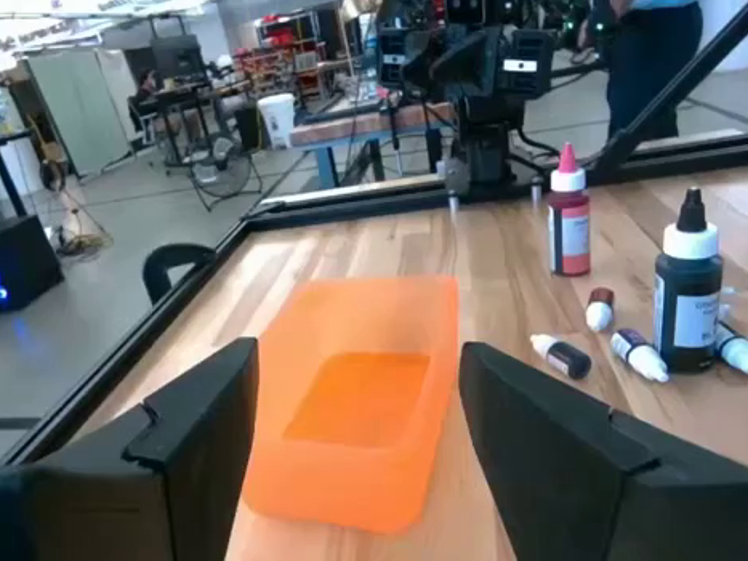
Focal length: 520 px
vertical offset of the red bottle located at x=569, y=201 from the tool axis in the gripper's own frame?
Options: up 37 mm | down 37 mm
down 37 mm

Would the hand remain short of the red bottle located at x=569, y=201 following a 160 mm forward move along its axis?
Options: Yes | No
Yes

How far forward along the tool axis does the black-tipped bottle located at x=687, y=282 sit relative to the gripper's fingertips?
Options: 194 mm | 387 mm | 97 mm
194 mm

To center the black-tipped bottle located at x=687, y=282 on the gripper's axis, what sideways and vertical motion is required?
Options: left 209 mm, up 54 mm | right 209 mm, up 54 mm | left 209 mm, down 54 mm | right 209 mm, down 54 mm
right 209 mm, down 54 mm

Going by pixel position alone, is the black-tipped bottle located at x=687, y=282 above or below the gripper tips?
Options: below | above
above

